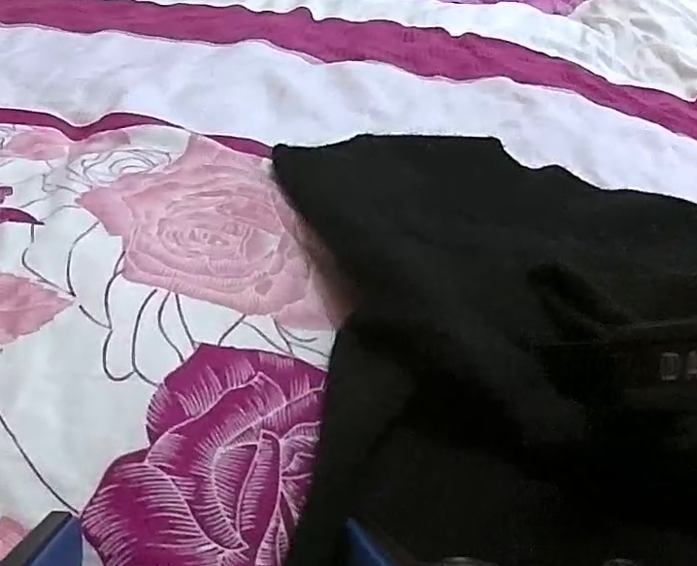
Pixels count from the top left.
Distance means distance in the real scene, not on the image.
Q: Please give distance of the spot at pixel (29, 277) from the spot at pixel (96, 400). Answer in a sentence.
A: I'd say 5.9 cm.
Q: How far does the spot at pixel (434, 133) sit from the black garment seen at (487, 293)? Tell me briefly. It may not be in the frame, in which case answer 'NOT_FOUND'.
A: roughly 19.7 cm
Q: depth of the spot at pixel (622, 158)
Answer in a sentence.
A: That's 43.9 cm.
